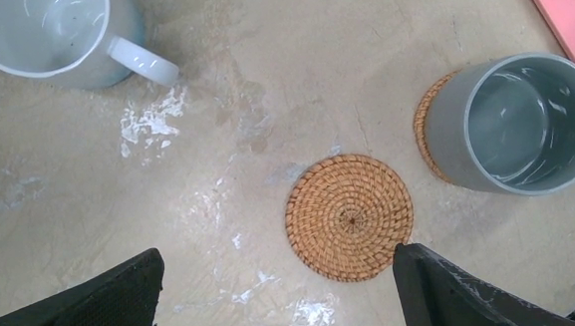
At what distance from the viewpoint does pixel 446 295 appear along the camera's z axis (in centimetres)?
10.2

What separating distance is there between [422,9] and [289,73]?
12.1cm

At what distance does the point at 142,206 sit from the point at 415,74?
25.0 centimetres

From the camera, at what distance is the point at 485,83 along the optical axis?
0.32m

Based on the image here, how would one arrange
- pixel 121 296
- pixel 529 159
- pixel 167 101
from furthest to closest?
pixel 167 101, pixel 529 159, pixel 121 296

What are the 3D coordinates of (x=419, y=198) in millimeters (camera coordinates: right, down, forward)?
(113, 31, 360)

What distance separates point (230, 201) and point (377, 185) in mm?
122

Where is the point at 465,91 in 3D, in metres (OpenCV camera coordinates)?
(0.118, -0.047, 0.278)

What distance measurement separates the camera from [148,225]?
1.160 ft

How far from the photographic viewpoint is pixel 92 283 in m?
0.11

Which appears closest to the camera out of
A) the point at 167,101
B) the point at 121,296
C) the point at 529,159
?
the point at 121,296

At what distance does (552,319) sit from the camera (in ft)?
0.26

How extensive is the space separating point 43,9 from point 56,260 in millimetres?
195

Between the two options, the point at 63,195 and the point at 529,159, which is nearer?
the point at 529,159

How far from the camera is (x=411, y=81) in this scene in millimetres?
354

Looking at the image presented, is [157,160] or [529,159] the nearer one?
[529,159]

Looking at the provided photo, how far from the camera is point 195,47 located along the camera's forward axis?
347 mm

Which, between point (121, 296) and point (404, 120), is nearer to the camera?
point (121, 296)

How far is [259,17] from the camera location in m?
0.35

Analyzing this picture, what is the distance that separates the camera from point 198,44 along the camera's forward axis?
0.35 metres

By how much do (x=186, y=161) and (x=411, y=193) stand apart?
189 millimetres

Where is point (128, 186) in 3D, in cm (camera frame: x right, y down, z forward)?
(-12.8, 2.0, 35.1)

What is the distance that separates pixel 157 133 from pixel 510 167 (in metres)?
0.28
